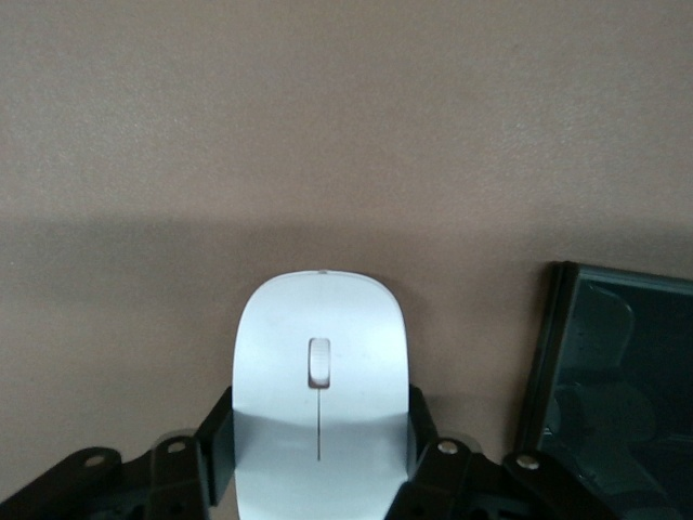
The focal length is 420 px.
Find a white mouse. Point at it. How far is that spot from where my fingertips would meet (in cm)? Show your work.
Where the fingertips would meet: at (323, 423), depth: about 16.4 cm
White mouse: at (321, 368), depth: about 13.4 cm
Forward = object depth - fingertip depth = 13.4 - 16.4 = -3.0 cm
Right of the fingertips: about 0.1 cm
Down from the fingertips: about -2.9 cm
Distance = sqrt(forward^2 + right^2 + down^2) = sqrt((-3.0)^2 + 0.1^2 + (-2.9)^2) = 4.2 cm
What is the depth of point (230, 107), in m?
0.138
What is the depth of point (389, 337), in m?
0.135
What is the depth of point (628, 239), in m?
0.140
